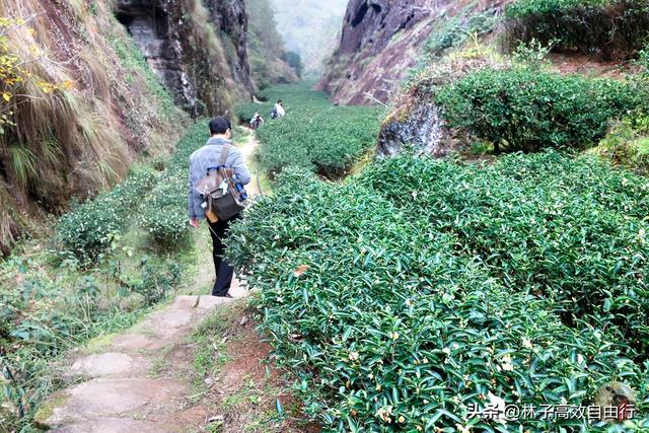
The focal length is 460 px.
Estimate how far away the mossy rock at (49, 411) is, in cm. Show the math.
Edge pixels: (34, 425), (69, 394)
Real size ≈ 25.9 cm
Size in pixels = sqrt((69 - 34)^2 + (425 - 394)^2) = 47 px
Depth = focal length * real size / size in pixels = 460 * 25.9 / 47 = 253.5 cm
